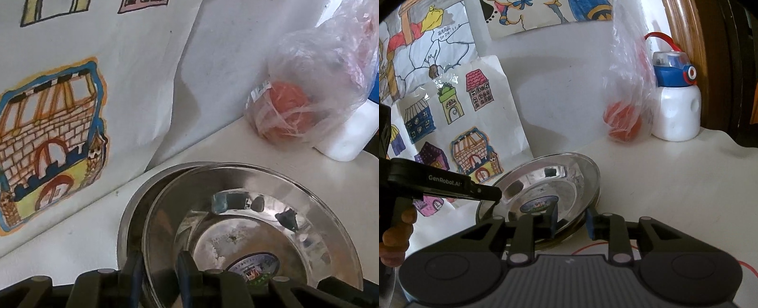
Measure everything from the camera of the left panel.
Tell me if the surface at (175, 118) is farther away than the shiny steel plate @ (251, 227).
yes
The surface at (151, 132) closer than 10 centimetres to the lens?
no
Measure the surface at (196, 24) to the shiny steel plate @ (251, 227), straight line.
14 centimetres
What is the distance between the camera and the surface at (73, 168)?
17 centimetres
